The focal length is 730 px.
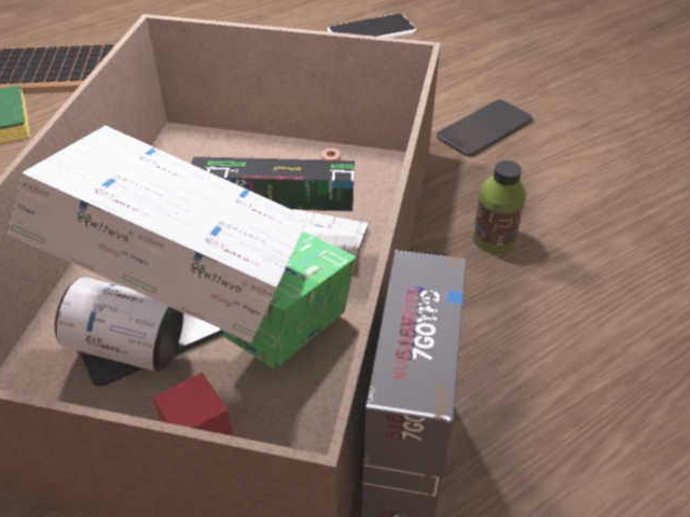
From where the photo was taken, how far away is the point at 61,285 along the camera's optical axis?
842mm

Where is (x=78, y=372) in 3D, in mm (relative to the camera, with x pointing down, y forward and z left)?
(119, 754, 280)

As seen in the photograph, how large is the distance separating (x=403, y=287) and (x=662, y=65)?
0.84 metres

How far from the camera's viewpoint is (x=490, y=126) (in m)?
1.06

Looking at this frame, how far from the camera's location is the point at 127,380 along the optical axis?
74.7 cm

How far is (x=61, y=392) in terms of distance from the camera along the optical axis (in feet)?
2.41

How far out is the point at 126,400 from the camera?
73.0 centimetres

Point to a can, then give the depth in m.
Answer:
(118, 324), 0.700 m

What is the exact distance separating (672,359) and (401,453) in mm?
383

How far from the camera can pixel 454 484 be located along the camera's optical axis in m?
0.67

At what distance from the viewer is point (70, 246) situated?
573mm

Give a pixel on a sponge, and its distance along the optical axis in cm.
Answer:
(0, 116), 104.6 cm

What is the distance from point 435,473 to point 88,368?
0.39m

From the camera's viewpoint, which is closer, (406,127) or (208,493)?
(208,493)

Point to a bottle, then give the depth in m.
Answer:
(499, 209), 0.838 m

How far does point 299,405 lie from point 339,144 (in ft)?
1.46

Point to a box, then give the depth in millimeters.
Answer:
[289,180], 800 millimeters

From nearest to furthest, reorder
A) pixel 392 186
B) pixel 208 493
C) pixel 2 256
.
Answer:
pixel 208 493, pixel 2 256, pixel 392 186

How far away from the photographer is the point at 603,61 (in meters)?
1.21

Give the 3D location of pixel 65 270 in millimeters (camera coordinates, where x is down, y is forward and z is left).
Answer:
(15, 858, 334)

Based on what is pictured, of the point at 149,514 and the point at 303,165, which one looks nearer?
the point at 149,514
